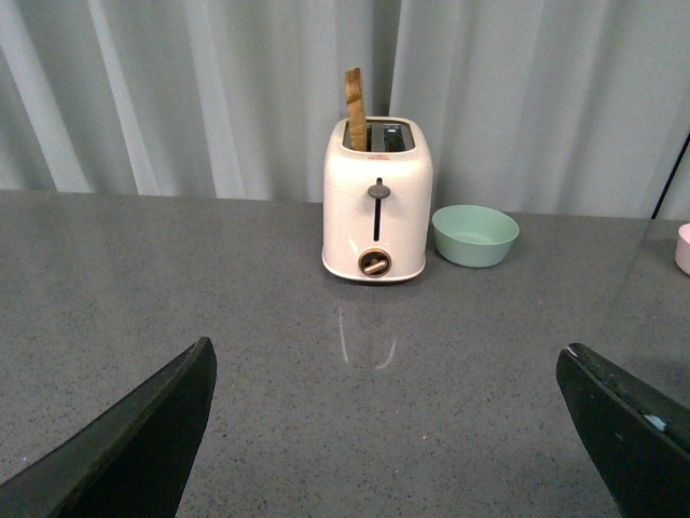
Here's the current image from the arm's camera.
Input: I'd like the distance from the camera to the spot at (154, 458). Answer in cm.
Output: I'd say 7.4 cm.
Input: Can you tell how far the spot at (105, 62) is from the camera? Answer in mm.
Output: Somewhere near 649 mm.
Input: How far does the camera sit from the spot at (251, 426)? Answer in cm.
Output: The spot at (251, 426) sits about 37.1 cm away.
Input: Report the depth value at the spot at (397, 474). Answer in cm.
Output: I'd estimate 33.5 cm.
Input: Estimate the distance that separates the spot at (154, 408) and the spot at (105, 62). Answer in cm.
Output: It comes to 74.3 cm.
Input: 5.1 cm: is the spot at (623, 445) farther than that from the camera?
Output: yep
